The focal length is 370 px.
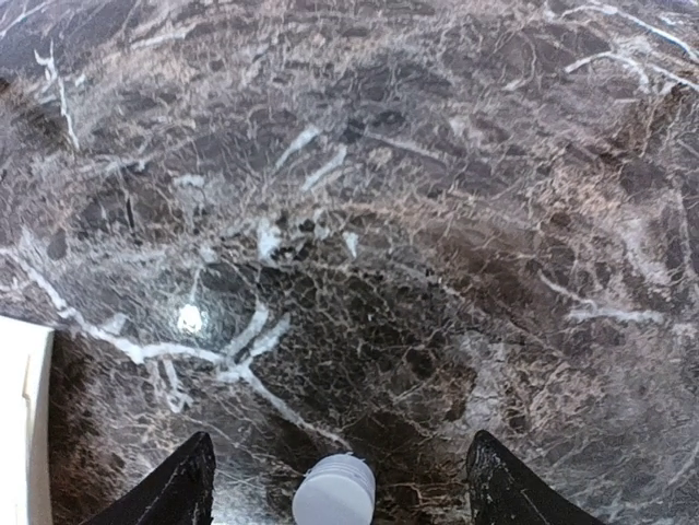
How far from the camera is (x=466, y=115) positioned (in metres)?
0.140

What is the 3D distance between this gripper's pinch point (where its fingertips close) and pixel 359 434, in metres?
0.023

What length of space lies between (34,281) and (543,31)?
0.957 ft

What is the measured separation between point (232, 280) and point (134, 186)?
0.070 meters

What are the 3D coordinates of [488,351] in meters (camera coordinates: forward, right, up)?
(0.117, 0.050, -0.030)

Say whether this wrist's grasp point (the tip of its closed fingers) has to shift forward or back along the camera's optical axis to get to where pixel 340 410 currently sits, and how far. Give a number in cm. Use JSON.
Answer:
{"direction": "forward", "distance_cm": 2.4}

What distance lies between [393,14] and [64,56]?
0.766 ft

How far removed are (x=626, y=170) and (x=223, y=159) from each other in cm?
17.4

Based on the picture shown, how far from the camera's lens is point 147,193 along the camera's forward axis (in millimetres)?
149

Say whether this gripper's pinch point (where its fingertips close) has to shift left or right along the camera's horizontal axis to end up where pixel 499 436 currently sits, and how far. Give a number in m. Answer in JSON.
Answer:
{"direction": "right", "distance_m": 0.053}

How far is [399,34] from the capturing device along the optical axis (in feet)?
0.510

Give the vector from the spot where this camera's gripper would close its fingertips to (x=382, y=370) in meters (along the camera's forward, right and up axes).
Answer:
(0.026, 0.014, 0.017)

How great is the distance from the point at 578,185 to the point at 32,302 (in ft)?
0.841

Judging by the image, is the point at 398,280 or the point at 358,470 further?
the point at 398,280

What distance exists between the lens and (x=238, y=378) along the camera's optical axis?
0.408 feet

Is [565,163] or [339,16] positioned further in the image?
[339,16]

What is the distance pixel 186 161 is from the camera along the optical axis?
0.150 m

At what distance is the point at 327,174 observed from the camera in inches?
5.51

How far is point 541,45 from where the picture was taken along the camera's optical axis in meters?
0.146

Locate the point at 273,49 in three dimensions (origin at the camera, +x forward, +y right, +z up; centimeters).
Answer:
(16.2, -3.2, 10.4)

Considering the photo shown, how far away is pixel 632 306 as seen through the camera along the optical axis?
0.369ft

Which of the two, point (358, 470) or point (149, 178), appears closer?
point (358, 470)

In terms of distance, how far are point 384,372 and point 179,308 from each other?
79 mm

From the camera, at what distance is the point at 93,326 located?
0.137 meters

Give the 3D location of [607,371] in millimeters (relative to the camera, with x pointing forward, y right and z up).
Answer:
(108, 98, -39)
